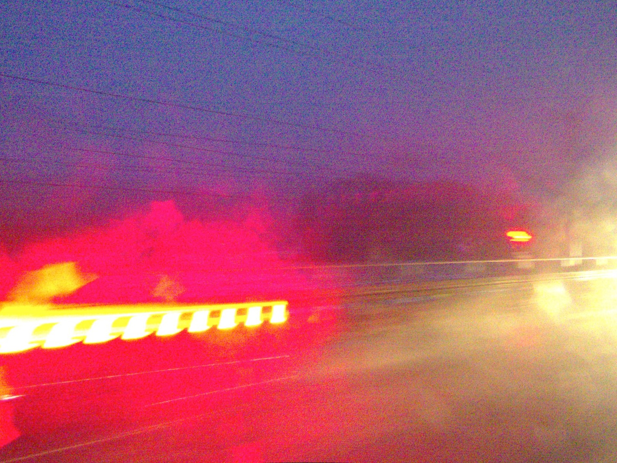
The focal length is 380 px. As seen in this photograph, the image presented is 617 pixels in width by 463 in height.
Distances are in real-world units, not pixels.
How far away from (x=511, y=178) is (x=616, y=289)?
19.7ft

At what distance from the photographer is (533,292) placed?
10.3 meters

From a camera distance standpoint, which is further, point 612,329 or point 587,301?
point 587,301

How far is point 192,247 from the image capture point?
2.33m

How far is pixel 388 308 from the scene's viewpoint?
826 centimetres

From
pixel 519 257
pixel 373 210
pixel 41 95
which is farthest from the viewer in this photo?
pixel 373 210

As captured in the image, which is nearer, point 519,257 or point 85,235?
point 85,235

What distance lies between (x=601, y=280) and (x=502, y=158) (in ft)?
19.6

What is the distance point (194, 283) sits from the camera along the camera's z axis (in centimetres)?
227

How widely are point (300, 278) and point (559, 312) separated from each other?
7.95 meters

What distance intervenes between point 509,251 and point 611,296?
2.90 meters

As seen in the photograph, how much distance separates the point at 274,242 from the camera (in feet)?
8.40

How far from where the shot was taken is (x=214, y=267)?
230 centimetres

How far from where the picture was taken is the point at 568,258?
47.3 ft

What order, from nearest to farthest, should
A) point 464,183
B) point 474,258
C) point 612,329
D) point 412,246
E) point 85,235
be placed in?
point 85,235
point 612,329
point 474,258
point 464,183
point 412,246

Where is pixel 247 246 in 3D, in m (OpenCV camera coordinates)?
(-0.42, 0.10, 2.57)

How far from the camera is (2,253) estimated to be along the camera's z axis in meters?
2.08

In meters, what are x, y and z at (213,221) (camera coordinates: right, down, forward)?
(-0.64, -0.06, 2.58)

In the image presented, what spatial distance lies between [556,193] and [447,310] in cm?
986

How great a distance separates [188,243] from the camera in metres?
2.34

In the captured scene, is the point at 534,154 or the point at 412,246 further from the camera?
the point at 412,246

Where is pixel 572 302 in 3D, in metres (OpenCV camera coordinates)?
(6.78, 1.76, 9.74)

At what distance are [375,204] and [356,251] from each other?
2087 inches
